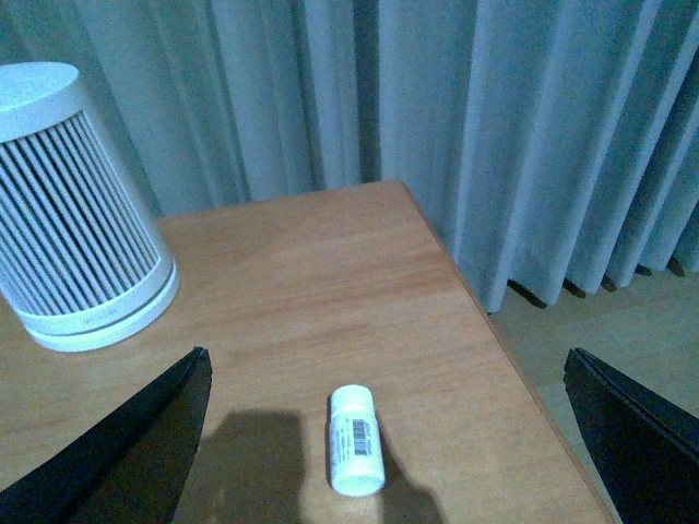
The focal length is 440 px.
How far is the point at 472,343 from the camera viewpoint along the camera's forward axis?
0.320 m

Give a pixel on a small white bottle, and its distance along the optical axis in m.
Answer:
(357, 440), 0.236 m

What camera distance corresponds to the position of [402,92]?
2.112ft

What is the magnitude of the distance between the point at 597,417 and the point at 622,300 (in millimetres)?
1085

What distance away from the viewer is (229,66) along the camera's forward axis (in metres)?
0.524

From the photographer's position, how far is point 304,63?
0.570 m

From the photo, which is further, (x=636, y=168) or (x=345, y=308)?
(x=636, y=168)

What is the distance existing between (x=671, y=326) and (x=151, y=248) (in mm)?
1058

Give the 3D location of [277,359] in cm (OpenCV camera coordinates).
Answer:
(-5.3, 6.8, 31.9)

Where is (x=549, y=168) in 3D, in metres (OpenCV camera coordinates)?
(0.369, -0.182, 0.798)

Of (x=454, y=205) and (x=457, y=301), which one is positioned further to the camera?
(x=454, y=205)

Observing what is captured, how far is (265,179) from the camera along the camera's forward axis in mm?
651

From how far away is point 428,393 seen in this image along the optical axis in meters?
0.290

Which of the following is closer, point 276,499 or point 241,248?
point 276,499

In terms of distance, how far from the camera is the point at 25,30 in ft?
1.625

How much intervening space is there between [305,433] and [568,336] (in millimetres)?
831

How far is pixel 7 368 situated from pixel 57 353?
35 mm

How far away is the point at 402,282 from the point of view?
37.5 cm
